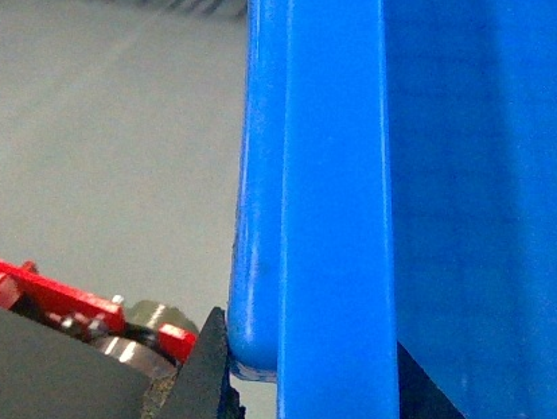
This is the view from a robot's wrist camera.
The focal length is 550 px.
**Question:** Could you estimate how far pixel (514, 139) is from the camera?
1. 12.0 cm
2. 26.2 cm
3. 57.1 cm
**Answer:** 2

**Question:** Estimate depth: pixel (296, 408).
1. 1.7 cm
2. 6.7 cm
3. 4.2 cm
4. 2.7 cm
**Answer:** 2

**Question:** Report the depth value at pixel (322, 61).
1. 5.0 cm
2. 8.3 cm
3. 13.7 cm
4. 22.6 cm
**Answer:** 2

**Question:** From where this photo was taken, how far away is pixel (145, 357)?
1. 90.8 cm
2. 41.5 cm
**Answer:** 2

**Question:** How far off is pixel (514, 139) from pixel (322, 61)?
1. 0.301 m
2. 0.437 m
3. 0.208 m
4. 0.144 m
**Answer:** 3

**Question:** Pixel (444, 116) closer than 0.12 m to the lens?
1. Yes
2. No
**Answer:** 2

